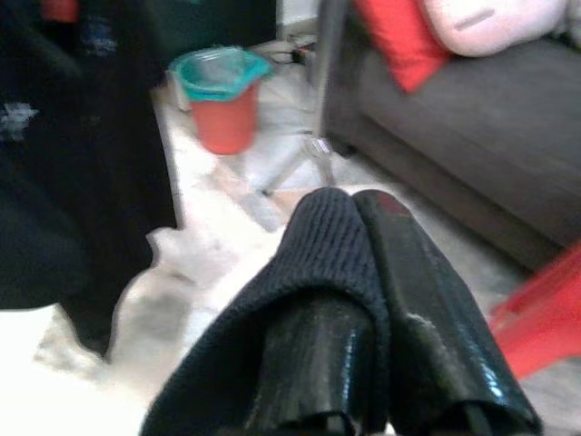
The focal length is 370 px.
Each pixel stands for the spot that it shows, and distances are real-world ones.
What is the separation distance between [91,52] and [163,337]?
1.982 feet

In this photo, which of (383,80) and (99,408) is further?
(383,80)

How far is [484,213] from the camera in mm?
875

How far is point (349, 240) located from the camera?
0.066 metres

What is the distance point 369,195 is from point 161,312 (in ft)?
2.737

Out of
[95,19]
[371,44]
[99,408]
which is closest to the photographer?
[95,19]

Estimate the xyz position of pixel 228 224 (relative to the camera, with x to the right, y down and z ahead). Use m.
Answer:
(-0.174, 0.026, 1.005)

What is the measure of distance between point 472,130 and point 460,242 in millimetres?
339

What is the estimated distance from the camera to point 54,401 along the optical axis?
699mm

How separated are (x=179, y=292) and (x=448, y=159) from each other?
702 millimetres

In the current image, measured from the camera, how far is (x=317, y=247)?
0.211 feet

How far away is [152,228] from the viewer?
65.0 centimetres

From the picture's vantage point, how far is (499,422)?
6.2cm

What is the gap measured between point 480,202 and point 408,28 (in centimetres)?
42.5

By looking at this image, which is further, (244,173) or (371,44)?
(244,173)

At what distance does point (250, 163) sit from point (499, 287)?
0.788 m

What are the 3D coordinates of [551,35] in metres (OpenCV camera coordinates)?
(0.608, -0.421, 0.863)

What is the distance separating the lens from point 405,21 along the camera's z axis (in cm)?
78.2

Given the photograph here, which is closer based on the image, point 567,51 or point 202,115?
point 567,51

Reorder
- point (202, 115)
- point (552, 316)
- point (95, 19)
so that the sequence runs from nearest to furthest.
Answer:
point (95, 19), point (552, 316), point (202, 115)

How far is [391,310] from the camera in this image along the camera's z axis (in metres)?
0.060

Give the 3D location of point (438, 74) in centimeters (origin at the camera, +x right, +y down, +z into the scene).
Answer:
(32.8, -31.4, 82.1)

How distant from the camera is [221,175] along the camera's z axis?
1.142m
